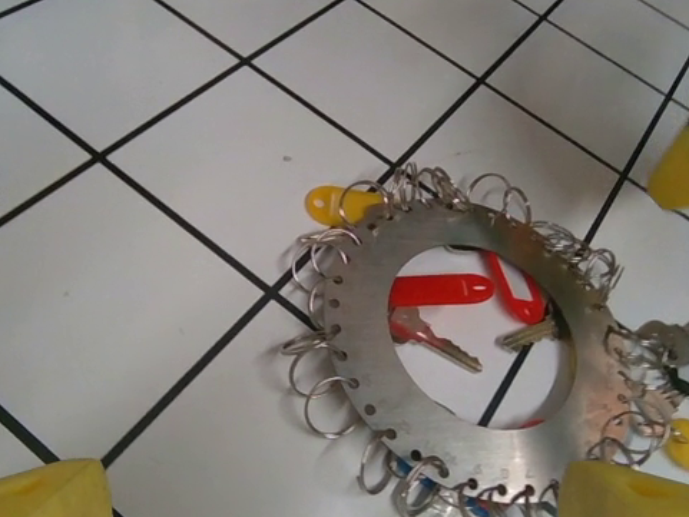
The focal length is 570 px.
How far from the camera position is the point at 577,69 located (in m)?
0.380

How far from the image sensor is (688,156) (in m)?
0.225

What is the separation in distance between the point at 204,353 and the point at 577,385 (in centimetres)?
15.6

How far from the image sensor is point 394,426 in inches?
8.24

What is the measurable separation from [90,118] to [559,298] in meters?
0.232

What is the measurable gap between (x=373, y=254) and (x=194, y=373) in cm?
9.4

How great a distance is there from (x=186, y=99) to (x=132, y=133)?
0.035 m

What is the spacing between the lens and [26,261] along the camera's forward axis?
0.215 meters

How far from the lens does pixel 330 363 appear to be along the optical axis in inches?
8.83

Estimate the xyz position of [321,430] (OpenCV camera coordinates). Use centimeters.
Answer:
(-0.9, 6.4, 20.8)

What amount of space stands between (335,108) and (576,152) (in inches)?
5.62

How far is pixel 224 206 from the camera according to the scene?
0.827ft

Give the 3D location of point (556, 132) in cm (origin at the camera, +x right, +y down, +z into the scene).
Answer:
(12.4, -7.4, 33.8)

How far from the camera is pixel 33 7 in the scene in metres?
0.290

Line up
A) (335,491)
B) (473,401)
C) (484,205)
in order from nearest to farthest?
(335,491), (473,401), (484,205)

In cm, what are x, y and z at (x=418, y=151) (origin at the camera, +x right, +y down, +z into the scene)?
(3.9, -5.6, 30.2)

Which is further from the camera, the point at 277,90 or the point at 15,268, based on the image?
the point at 277,90

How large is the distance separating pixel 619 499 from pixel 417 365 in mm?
157

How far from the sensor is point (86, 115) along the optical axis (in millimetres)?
261

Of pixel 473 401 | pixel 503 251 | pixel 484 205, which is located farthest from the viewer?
pixel 484 205

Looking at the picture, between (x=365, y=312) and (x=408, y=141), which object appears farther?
(x=408, y=141)

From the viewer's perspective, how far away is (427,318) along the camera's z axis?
24.7 centimetres

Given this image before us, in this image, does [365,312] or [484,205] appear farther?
[484,205]
